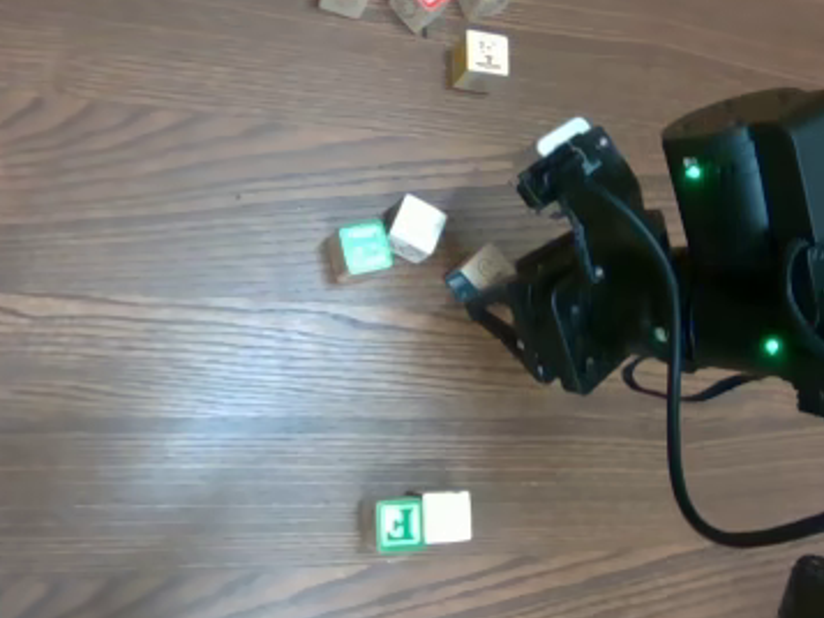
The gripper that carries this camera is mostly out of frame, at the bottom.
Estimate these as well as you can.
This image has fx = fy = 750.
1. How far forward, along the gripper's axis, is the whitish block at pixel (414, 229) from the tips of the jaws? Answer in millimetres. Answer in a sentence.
The approach-axis offset between the TCP and the whitish block at pixel (414, 229) is 383 mm.
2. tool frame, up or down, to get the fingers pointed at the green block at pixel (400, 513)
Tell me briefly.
Shift down.
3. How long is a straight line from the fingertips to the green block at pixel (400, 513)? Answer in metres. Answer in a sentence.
The straight-line distance between the gripper tips and the green block at pixel (400, 513) is 0.358 m.
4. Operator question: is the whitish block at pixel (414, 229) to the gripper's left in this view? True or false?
False
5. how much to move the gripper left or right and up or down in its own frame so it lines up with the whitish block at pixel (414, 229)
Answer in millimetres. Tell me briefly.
Go 25 mm to the right and 79 mm down.
